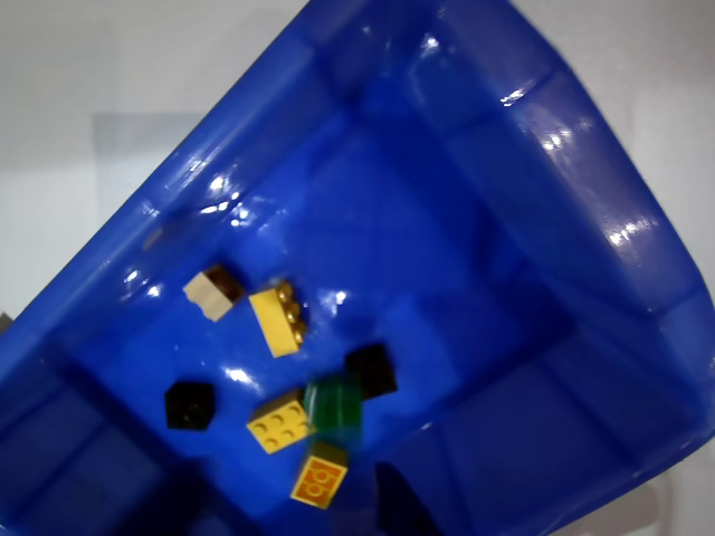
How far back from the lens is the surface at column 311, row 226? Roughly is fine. 5 inches
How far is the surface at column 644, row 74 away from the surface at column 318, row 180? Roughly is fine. 4 inches
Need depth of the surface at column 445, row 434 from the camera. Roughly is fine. 6 inches
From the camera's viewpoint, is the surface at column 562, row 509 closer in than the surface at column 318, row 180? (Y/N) Y
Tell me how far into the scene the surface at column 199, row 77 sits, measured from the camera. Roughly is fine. 5 inches
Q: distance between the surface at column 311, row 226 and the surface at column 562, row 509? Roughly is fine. 4 inches
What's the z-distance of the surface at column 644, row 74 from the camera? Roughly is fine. 5 inches
